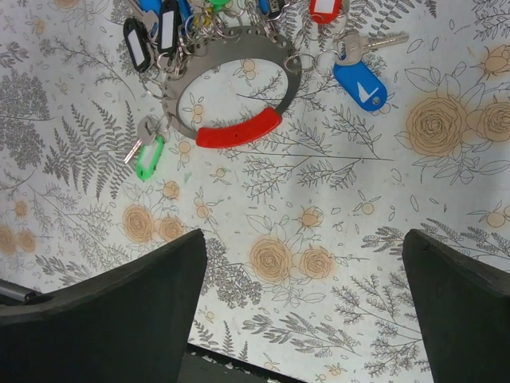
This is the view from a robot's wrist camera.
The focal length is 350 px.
> The key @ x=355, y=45 is fixed in place; which horizontal direction should the green tag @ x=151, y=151 be shifted to reach it?
1. right 2. left
1. right
> To land on the key, should the green tag move up or down on screen?
1. down 2. up
2. up
> Would going 300 millimeters forward take the gripper's fingertips beyond the key?
1. No 2. Yes
2. Yes
